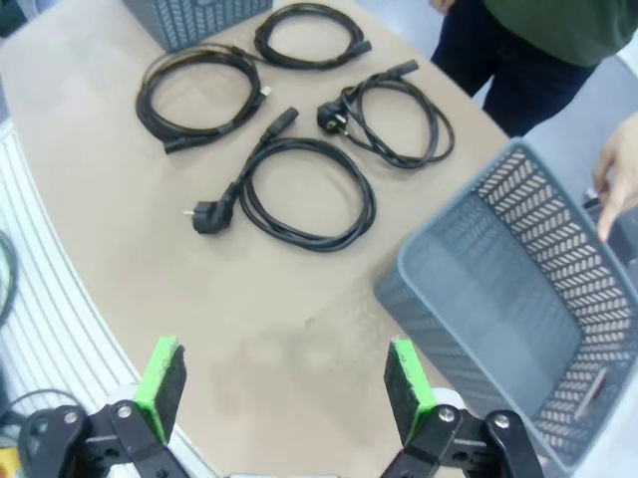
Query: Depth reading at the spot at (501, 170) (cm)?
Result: Its depth is about 39.3 cm.
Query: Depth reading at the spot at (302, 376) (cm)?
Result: Its depth is about 37.6 cm.
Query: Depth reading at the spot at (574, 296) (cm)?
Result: Its depth is about 40.4 cm.
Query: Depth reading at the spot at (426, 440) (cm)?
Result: Its depth is about 8.7 cm.
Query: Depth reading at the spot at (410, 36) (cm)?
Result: Its depth is about 158.3 cm.
